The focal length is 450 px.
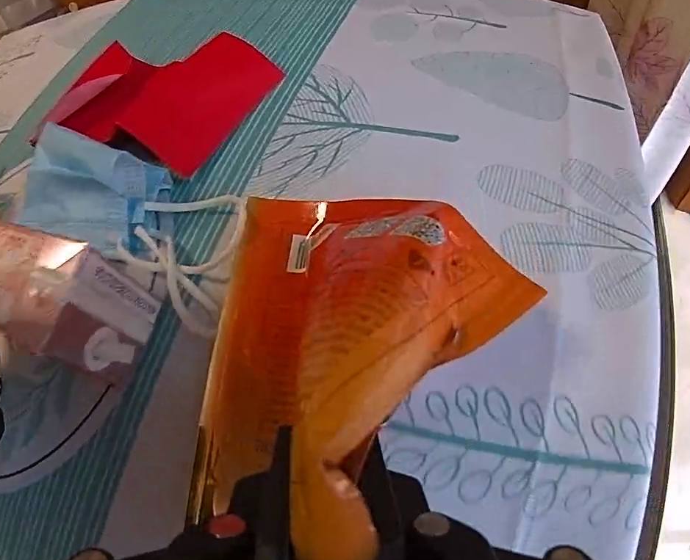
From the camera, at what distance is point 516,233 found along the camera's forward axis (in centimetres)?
16.9

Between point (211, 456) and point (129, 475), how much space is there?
0.045 metres

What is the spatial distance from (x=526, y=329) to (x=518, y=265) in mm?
26

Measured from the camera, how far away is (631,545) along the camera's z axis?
109 mm

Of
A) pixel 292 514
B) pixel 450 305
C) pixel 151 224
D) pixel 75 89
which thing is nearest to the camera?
pixel 292 514

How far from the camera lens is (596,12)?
19.69 inches

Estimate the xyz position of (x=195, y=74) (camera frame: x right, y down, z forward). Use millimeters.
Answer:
(-74, -105, 201)

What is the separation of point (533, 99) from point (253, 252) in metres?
0.165

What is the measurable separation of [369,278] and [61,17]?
19.83 inches

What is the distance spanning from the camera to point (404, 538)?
6.9 cm

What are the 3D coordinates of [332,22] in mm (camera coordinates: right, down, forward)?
(-6, -168, 257)

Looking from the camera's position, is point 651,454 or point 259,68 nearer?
point 651,454

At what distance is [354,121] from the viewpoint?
8.16 inches

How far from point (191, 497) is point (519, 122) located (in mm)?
213

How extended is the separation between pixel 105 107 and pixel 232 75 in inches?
3.29

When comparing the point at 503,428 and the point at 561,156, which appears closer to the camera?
the point at 503,428

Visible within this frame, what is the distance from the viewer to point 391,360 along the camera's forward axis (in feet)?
0.302

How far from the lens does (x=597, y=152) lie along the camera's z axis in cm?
18.7

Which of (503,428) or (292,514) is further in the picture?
(503,428)

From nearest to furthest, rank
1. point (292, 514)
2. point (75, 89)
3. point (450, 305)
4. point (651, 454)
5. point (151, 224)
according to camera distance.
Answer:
point (292, 514), point (450, 305), point (651, 454), point (151, 224), point (75, 89)

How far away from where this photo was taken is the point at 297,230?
150 millimetres

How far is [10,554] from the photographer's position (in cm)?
12.2

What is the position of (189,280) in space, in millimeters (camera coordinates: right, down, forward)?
(-62, -1, 173)
